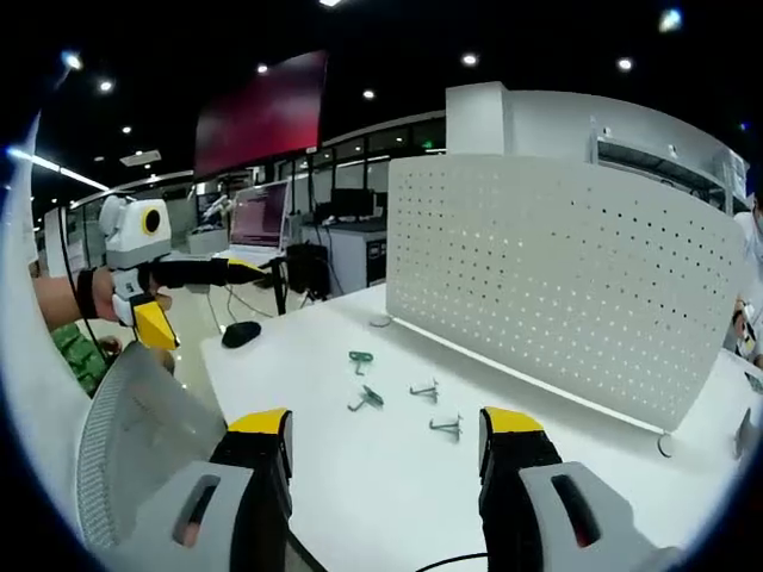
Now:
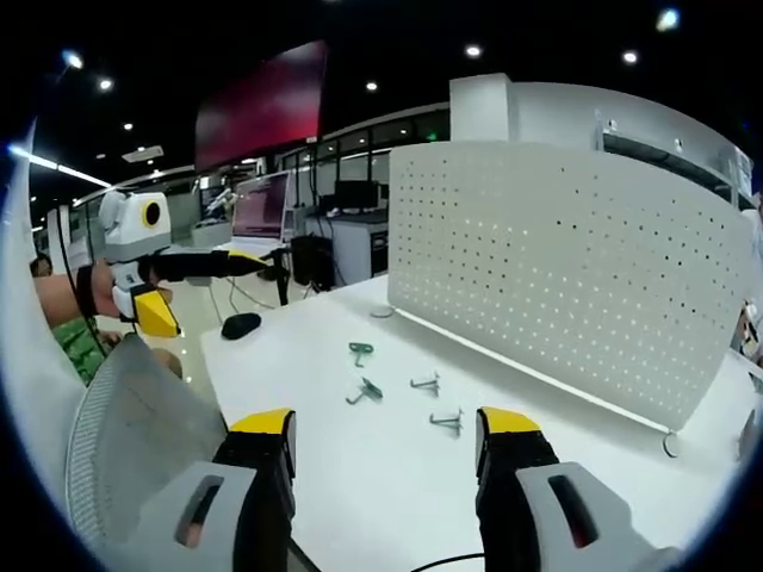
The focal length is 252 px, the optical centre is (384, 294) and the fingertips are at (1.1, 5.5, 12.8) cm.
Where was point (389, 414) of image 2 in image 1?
[389, 420]
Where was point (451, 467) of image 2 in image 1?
[450, 472]
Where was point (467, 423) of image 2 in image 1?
[467, 427]
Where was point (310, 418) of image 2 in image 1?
[312, 425]
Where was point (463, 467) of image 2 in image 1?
[462, 470]
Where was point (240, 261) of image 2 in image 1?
[239, 270]
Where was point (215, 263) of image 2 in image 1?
[214, 271]
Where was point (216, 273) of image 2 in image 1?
[215, 281]
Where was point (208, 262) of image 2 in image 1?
[206, 270]
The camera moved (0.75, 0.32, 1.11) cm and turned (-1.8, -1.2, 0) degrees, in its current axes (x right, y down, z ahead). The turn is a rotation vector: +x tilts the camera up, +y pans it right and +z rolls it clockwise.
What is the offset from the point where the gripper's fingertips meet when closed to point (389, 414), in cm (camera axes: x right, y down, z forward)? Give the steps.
Match in image 1: (389, 420)
Lens distortion: small
Without the rotation = (389, 420) rotated by (1.8, 1.2, 0) degrees = (394, 410)
Disparity in x = 394 − 389 = 5 px, too small to triangulate
Depth ≈ 31.1 cm
Right of the camera ≈ 0.6 cm
Down from the camera ≈ 16.1 cm
Offset = (right, down, depth) − fingertips = (0.6, 16.1, 31.1) − (1.1, 5.5, 12.8) = (-0.5, 10.6, 18.3) cm
Between the fingers? no
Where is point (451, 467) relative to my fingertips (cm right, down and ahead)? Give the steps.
Match in image 1: (450, 472)
Lens distortion: too large to triangulate
Depth ≈ 22.9 cm
Right of the camera ≈ 7.5 cm
Down from the camera ≈ 19.7 cm
Offset = (right, down, depth) − fingertips = (7.5, 19.7, 22.9) − (1.1, 5.5, 12.8) = (6.4, 14.2, 10.1) cm
Between the fingers? no
